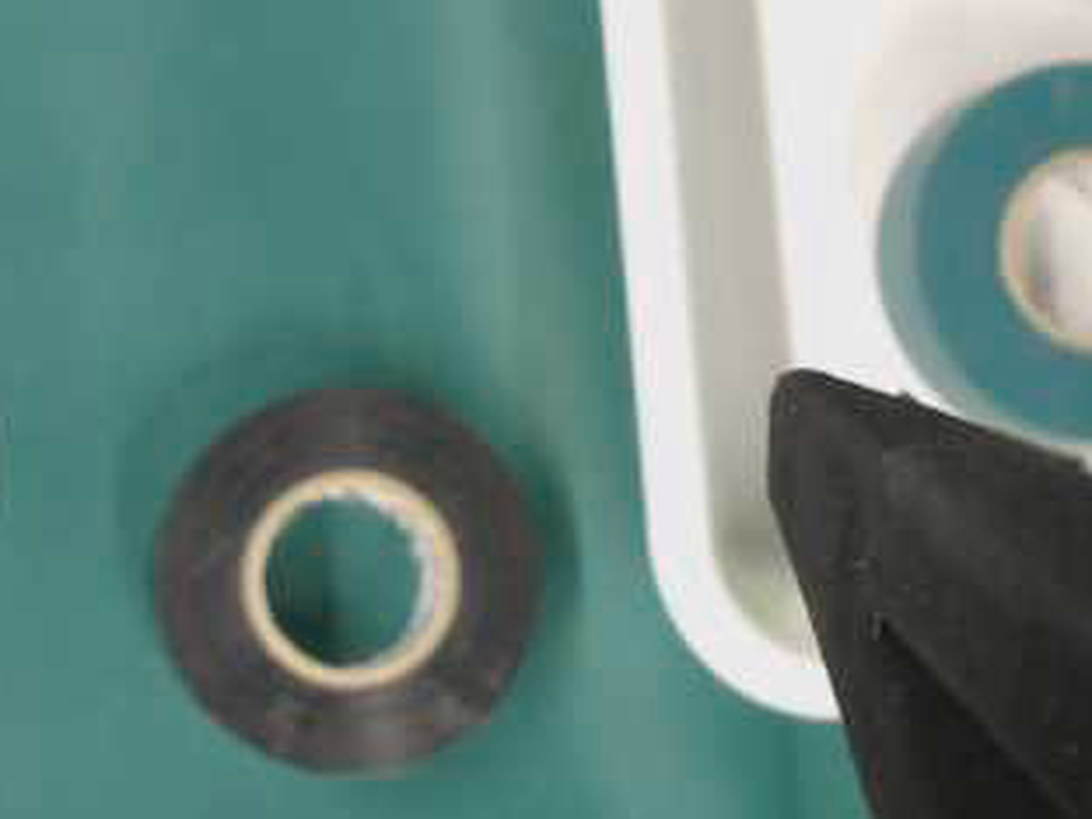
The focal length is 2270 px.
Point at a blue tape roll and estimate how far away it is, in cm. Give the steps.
Location: (988, 358)
Endpoints: (1074, 64), (1074, 435)
Apparent size = 435 − 64 = 371 px
Physical size ≈ 6.8 cm
Distance = focal length × physical size ÷ apparent size = 2270 × 6.8 ÷ 371 = 41.6 cm
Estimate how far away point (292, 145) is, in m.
0.41
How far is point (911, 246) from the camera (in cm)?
41.0
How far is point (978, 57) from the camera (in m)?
0.43
